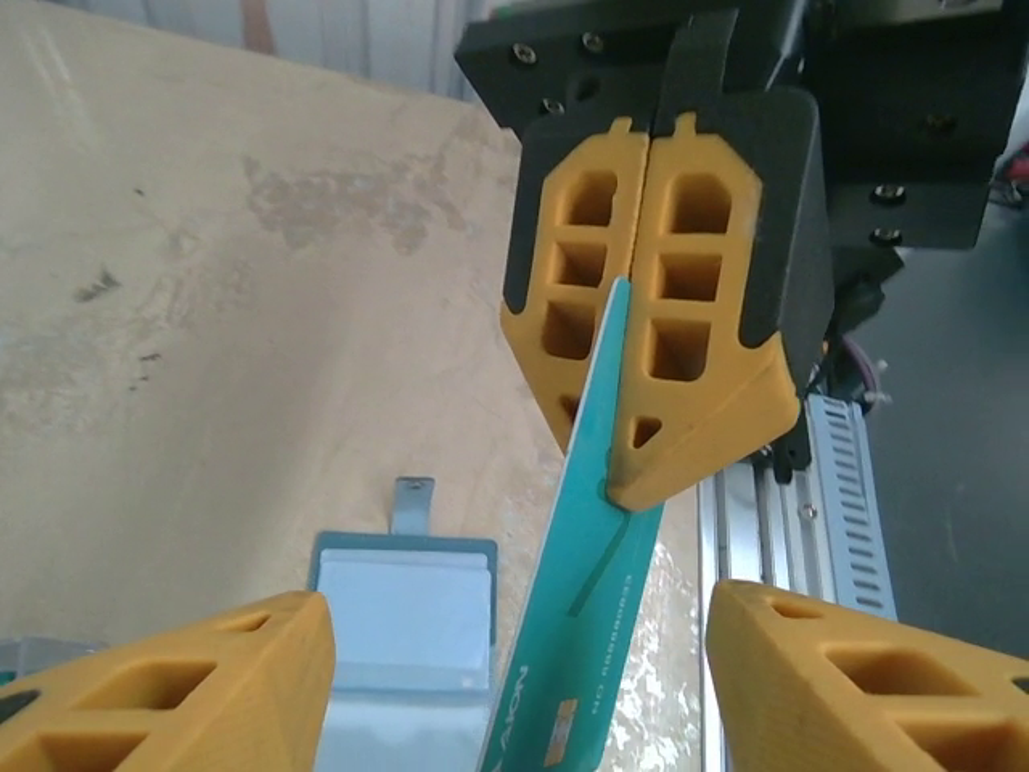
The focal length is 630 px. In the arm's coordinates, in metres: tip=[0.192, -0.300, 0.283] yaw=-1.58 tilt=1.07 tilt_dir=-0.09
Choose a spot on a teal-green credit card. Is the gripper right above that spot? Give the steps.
Teal-green credit card: at (555, 706)
Where the gripper would land: (511, 614)
Error right in the picture ~ 0.010 m
Error up in the picture ~ -0.010 m
Picture right, in the arm's axes = (cos(yaw), sin(yaw)) = (cos(-1.58), sin(-1.58)) = (-0.009, -1.000)
Picture up, in the arm's axes = (-sin(yaw), cos(yaw)) = (1.000, -0.009)
Move = error right * picture right + error up * picture up = 0.010 * (-0.009, -1.000) + (-0.010) * (1.000, -0.009) = (-0.010, -0.010) m
Target = tip + move = (0.192, -0.300) + (-0.010, -0.010) = (0.182, -0.310) m
Distance to move = sqrt((-0.010)**2 + (-0.010)**2) = 0.014 m
Lined up (within 0.02 m)? 0.014 < 0.02, so yes
